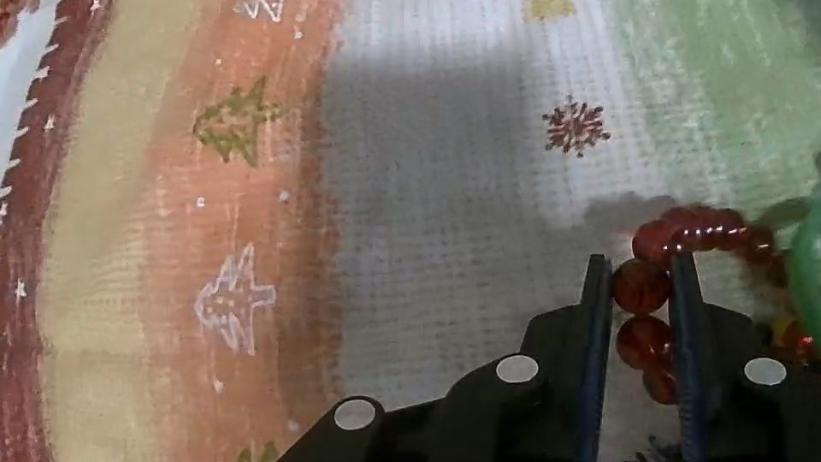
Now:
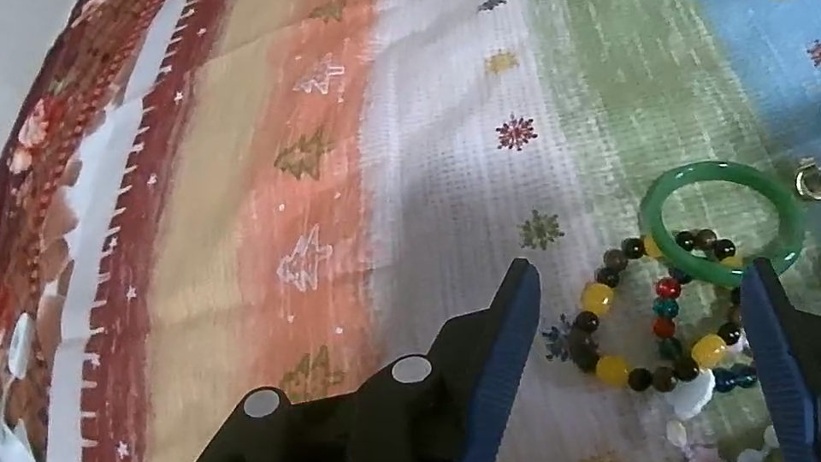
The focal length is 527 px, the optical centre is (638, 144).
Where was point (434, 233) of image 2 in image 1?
[442, 287]
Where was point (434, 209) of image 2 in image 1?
[443, 242]
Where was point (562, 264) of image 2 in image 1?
hidden
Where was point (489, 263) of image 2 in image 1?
hidden
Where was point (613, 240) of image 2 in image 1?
hidden
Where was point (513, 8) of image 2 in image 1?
out of view
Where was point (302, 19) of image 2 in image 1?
out of view
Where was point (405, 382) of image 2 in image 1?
on the gripper
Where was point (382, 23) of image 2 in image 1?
out of view
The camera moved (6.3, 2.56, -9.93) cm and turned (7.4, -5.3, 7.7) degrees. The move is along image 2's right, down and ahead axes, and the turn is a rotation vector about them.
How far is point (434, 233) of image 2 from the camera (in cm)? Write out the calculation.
Match in image 1: (442, 287)
Lens distortion: too large to triangulate
Depth: about 24.8 cm
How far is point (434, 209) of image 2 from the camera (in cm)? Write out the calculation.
Match in image 1: (443, 242)
Lens distortion: too large to triangulate
Depth: about 25.6 cm
